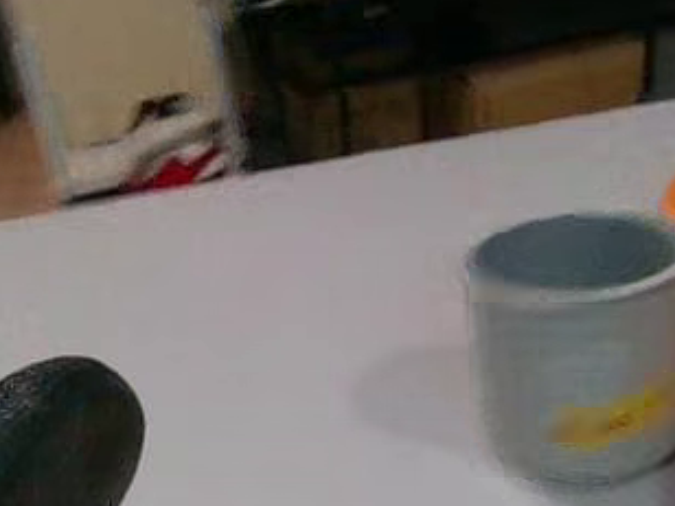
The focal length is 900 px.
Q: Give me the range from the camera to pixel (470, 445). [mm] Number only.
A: 362
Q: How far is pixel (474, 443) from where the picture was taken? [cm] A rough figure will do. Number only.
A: 36
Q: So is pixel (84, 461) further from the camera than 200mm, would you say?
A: No
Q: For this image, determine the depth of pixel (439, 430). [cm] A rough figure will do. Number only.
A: 37
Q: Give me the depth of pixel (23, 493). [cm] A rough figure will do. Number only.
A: 7
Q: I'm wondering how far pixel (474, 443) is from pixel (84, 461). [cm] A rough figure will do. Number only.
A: 30
